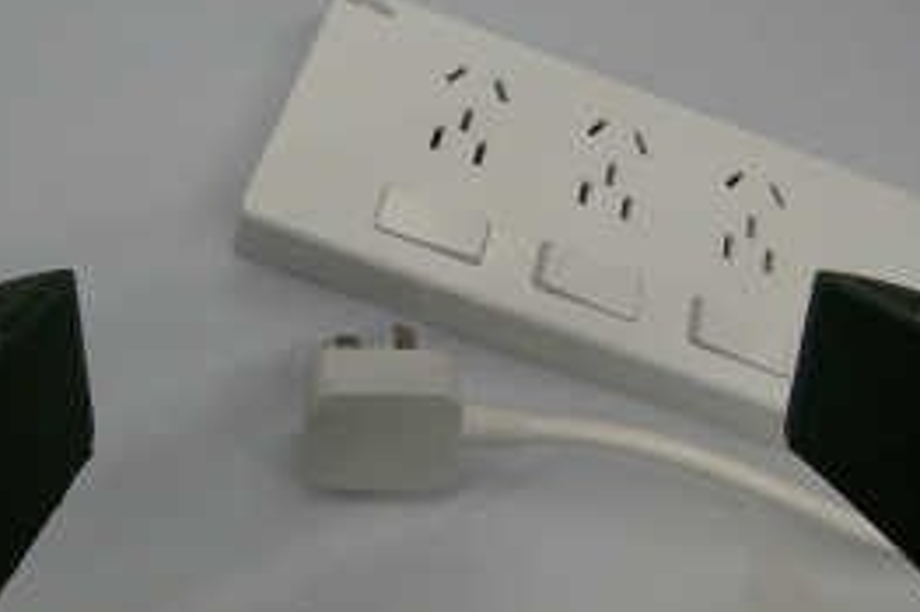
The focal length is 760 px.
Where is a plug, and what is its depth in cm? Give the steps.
Location: (386, 407)
Opposite edges: (309, 409), (463, 409)
Span in the image = 463 - 309 = 154 px
Real span ~ 3.5 cm
Depth = focal length * real span / span in the image = 760 * 3.5 / 154 = 17.3 cm
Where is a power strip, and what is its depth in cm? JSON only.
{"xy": [505, 197], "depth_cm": 20.8}
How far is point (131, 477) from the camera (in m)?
0.19
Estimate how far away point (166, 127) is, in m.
0.23
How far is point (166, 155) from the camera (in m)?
0.22
